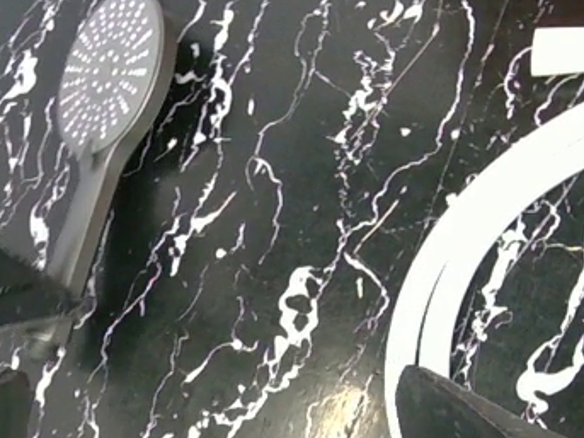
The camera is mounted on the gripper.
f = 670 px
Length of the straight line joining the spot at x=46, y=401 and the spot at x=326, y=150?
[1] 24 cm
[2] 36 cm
1
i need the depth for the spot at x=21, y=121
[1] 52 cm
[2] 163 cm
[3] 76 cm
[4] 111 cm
1
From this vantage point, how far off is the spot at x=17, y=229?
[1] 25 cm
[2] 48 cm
2
